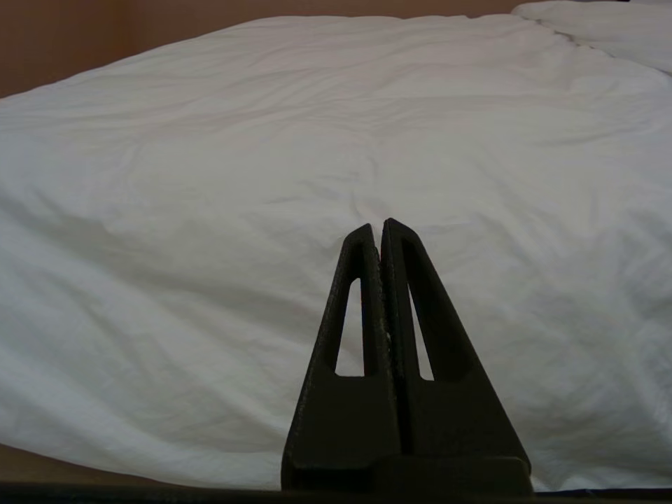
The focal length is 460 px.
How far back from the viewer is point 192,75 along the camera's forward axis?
913 mm

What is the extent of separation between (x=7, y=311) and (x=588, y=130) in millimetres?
687

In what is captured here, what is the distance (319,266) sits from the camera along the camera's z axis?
1.514 ft

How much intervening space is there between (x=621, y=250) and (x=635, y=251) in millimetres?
14

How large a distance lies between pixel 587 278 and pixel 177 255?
405 millimetres

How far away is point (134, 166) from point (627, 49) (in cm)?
91.8

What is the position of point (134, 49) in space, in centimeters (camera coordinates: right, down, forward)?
(-110.9, -111.9, 252.8)

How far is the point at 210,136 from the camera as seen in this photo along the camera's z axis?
0.554 meters

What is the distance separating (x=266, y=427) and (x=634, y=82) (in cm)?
72.3

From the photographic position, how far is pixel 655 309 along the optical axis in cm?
42.7

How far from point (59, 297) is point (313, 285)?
28.5cm

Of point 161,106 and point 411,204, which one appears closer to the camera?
point 411,204

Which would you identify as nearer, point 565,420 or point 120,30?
point 565,420

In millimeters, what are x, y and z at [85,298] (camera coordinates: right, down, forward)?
(-276, 51, 502)

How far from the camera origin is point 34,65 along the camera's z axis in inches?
72.94

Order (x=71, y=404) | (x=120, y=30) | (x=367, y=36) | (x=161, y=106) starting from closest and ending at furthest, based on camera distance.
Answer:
(x=71, y=404), (x=161, y=106), (x=367, y=36), (x=120, y=30)

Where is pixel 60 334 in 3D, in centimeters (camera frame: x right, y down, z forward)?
(-30.1, 9.0, 49.7)

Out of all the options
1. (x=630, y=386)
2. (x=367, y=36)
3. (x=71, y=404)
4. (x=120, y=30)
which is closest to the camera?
(x=630, y=386)

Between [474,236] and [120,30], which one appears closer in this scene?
[474,236]

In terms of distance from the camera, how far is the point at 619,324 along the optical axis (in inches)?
16.49

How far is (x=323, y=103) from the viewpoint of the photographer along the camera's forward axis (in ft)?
2.145

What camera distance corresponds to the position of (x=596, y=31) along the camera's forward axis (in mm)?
1098

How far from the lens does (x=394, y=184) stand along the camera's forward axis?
1.568 ft
